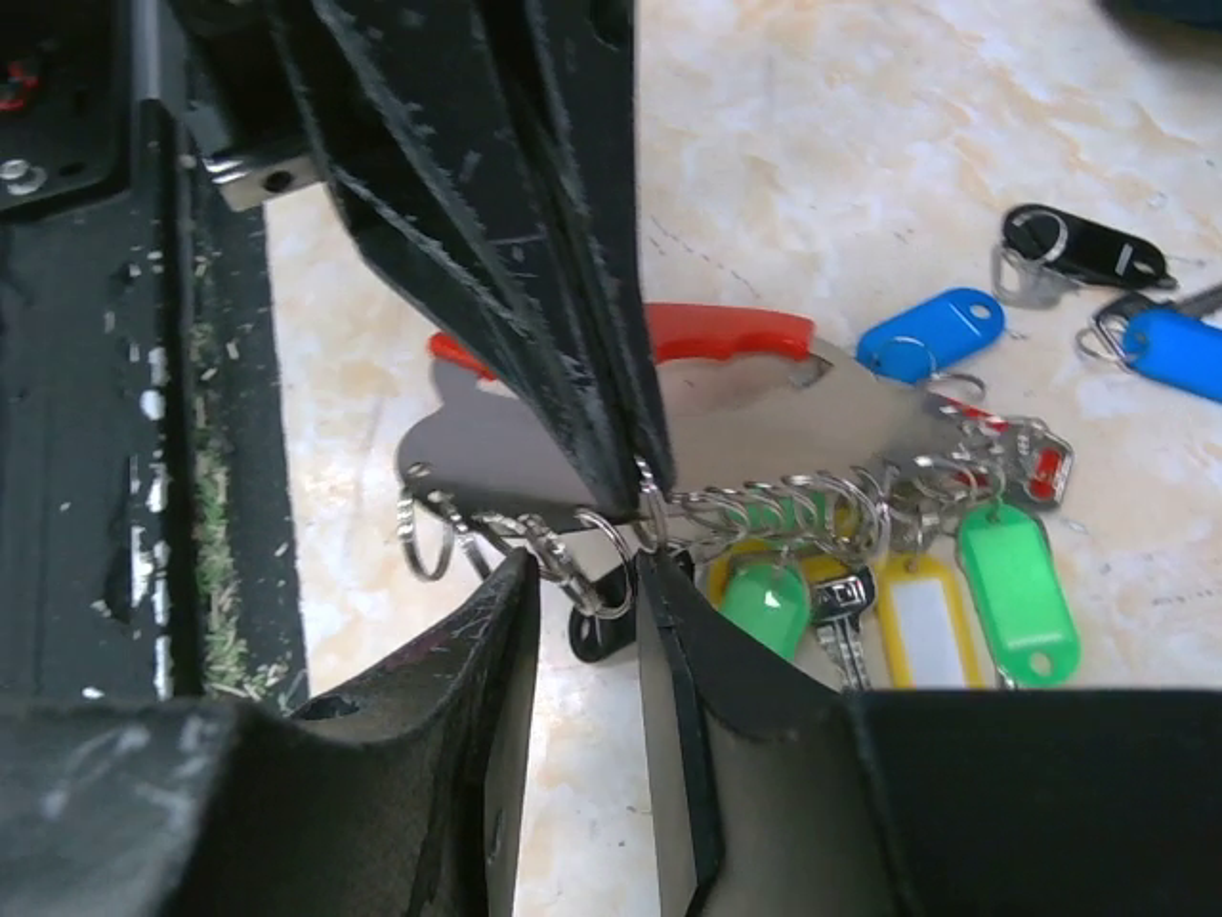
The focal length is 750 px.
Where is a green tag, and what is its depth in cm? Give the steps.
Position in the image: (1003, 543)
Endpoints: (978, 609), (1058, 582)
Apparent span = √((1058 − 978)² + (609 − 582)²) = 84 px
Real span ≈ 2.1 cm
Depth = focal length × real span ÷ apparent span = 750 × 2.1 ÷ 84 = 18.8 cm
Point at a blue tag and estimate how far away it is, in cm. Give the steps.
Position in the image: (940, 333)
Endpoints: (869, 368), (997, 304)
Apparent span = √((997 − 869)² + (368 − 304)²) = 143 px
Real span ≈ 4.3 cm
Depth = focal length × real span ÷ apparent span = 750 × 4.3 ÷ 143 = 22.6 cm
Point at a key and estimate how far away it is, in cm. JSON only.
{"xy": [842, 600], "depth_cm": 19.0}
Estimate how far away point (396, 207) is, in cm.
13.0
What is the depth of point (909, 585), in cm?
20.4
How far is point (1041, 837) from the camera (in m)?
0.03
